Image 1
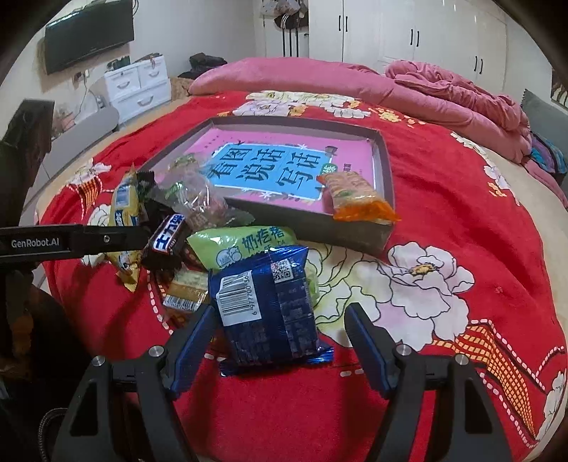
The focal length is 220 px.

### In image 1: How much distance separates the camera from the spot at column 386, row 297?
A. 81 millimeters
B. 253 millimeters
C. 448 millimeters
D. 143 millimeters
D. 143 millimeters

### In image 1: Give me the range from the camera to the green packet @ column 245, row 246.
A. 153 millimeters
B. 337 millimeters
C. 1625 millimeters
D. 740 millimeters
A. 153 millimeters

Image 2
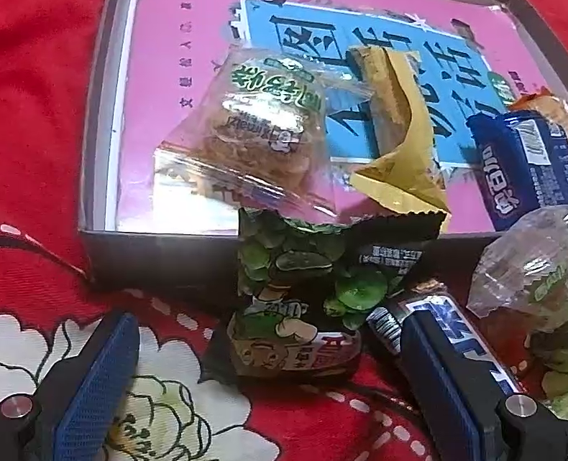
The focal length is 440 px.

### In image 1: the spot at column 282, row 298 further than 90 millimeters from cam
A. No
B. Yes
B. Yes

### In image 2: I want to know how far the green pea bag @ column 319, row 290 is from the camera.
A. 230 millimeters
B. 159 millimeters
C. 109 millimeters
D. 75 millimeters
C. 109 millimeters

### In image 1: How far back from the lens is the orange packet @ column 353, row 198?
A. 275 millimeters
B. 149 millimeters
B. 149 millimeters

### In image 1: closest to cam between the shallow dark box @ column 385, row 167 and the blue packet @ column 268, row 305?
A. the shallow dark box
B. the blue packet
B. the blue packet

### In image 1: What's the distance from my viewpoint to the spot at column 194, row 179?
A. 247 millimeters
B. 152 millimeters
B. 152 millimeters

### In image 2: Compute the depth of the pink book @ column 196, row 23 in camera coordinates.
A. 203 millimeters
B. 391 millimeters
A. 203 millimeters

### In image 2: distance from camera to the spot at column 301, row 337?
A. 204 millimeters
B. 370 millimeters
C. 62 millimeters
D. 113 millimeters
D. 113 millimeters

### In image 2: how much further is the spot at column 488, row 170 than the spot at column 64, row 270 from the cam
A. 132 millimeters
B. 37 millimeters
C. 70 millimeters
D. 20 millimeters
C. 70 millimeters

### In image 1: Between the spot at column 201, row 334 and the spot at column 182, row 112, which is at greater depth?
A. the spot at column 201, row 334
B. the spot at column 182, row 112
B. the spot at column 182, row 112

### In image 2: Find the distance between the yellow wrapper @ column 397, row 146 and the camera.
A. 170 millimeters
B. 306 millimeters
A. 170 millimeters

